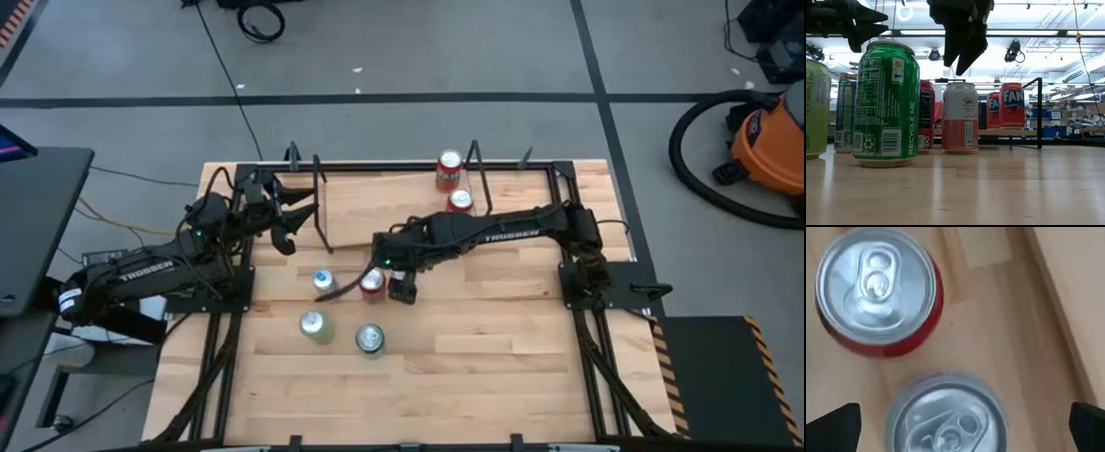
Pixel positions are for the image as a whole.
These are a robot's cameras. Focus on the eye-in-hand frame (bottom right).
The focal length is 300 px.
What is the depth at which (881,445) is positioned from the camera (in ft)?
0.79

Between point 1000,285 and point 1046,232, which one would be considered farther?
point 1000,285

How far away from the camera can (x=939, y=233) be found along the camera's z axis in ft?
0.87

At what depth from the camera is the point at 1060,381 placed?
0.27m

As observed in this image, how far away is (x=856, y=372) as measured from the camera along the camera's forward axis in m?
0.24

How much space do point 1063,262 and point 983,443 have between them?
0.15 m

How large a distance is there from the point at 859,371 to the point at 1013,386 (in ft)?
0.42

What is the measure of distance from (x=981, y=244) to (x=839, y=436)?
221 millimetres

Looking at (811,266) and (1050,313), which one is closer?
(811,266)

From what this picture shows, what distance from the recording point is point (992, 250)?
0.27 meters

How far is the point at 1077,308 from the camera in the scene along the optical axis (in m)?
0.23

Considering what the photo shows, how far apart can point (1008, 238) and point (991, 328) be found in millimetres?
80

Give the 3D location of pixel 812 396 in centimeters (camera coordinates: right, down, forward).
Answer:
(-11.6, 4.6, 23.7)

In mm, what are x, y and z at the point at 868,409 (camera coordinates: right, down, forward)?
(-71, 57, 242)

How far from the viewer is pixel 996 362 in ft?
0.85

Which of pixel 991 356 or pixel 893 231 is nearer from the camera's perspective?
pixel 893 231

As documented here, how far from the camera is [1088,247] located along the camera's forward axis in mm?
230

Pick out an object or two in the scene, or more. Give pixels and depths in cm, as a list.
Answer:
- pale can (947, 431): 14.2 cm
- red can (879, 290): 13.1 cm
